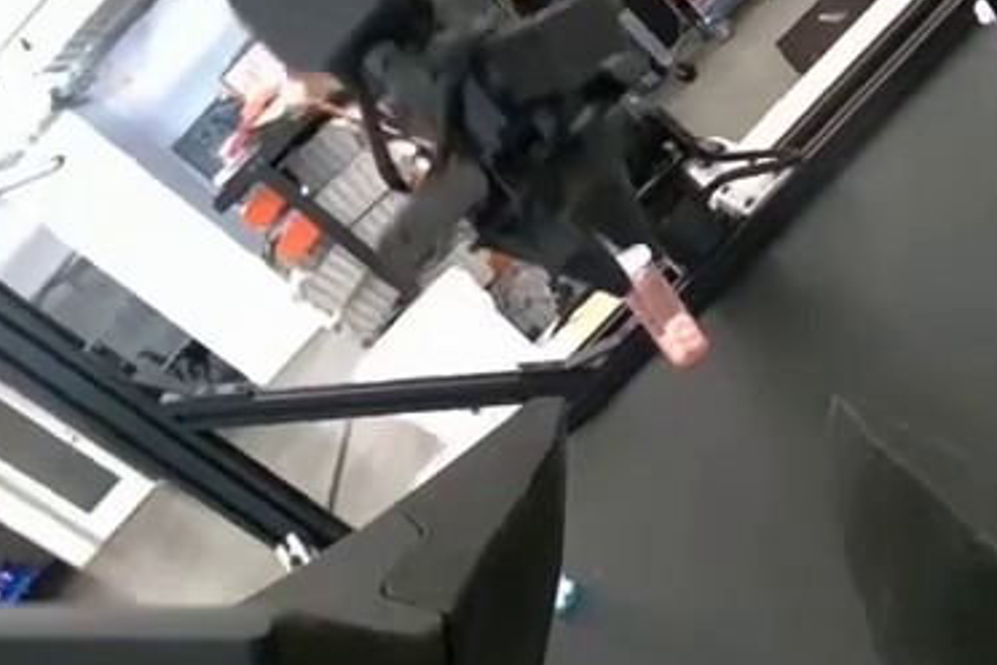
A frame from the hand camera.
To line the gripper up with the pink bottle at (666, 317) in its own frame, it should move 1.5 cm right and 10.9 cm down.
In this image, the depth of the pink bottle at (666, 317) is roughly 42.0 cm.
